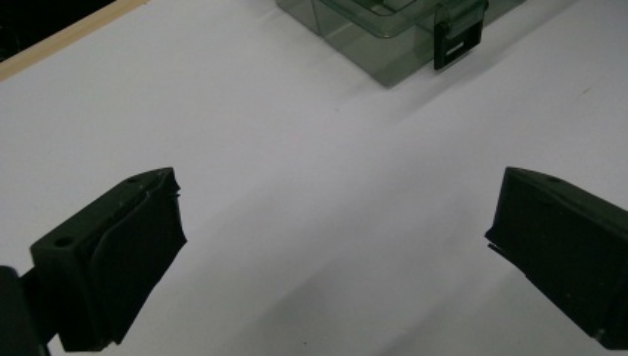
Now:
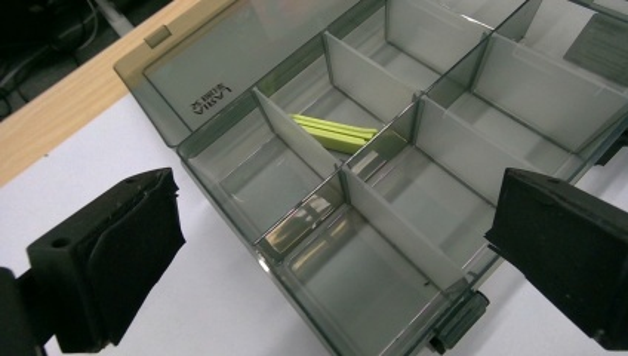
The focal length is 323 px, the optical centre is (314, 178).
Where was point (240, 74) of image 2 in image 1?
out of view
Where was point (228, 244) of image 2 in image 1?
[281, 35]
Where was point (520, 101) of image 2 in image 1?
out of view
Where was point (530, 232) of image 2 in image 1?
on the gripper
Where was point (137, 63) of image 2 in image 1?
out of view
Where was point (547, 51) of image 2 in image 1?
out of view
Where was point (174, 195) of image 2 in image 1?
on the gripper
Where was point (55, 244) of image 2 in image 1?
on the gripper
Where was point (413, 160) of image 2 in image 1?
out of view
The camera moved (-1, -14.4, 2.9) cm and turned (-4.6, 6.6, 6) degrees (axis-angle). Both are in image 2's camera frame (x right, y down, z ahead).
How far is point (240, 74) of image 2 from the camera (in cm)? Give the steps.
Match in image 1: out of view, so can't triangulate
Depth by eye ≈ 22.5 cm
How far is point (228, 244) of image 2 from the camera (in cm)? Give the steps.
Match in image 1: (281, 35)
Lens distortion: small
Without the rotation = (281, 35) rotated by (4.6, -6.6, -6) degrees = (223, 6)
Shift in y = 6 - 244 = -238 px
Pixels from centre = 6 - 178 = -172 px
Depth = (focal length × move down - pixels from centre × move ahead) / shift = (323 × (-14.4) - (-172) × 2.9) / (-238) = (-4651.2 - (-498.8)) / (-238) = -4152.4 / (-238) = 17.4 cm
